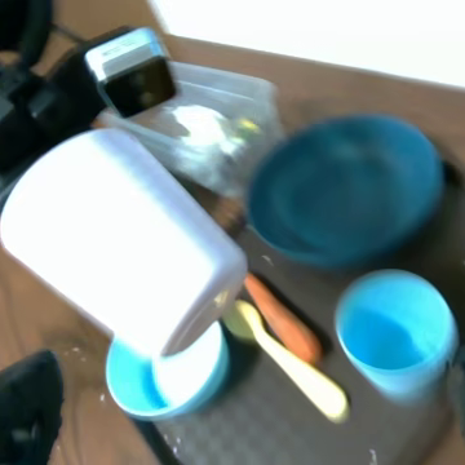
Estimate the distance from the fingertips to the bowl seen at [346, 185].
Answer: My estimate: 0.412 m.
